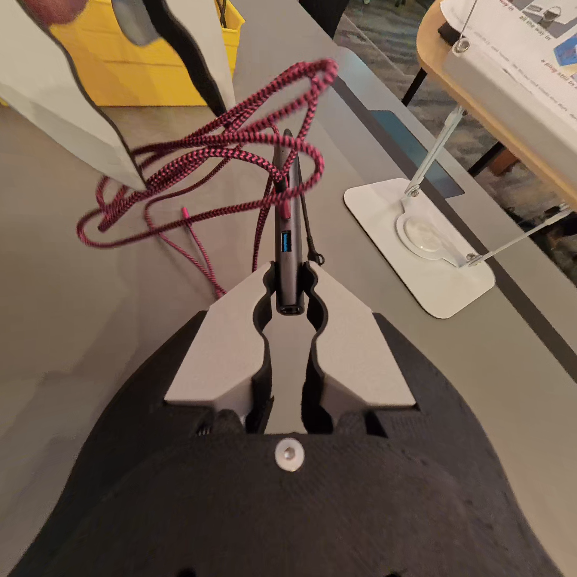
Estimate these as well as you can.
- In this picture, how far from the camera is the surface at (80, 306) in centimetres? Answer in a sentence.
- The depth at the surface at (80, 306) is 20.3 cm.
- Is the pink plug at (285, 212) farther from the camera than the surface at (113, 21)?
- no
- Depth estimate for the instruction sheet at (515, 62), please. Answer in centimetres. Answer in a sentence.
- The estimated depth of the instruction sheet at (515, 62) from the camera is 20.2 cm.
